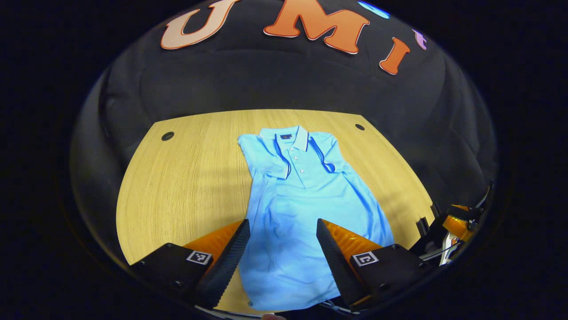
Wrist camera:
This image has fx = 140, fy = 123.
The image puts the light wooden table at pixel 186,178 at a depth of 29.3 cm.
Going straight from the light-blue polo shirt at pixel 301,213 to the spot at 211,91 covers 55.4 cm.
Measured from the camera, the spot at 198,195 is 26.9 cm away.
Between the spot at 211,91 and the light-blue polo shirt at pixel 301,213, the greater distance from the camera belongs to the spot at 211,91.
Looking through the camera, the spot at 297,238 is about 23.6 cm away.
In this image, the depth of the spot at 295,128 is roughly 49.5 cm.
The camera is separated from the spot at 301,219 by 26.6 cm.
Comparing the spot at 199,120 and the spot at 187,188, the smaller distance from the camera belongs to the spot at 187,188.
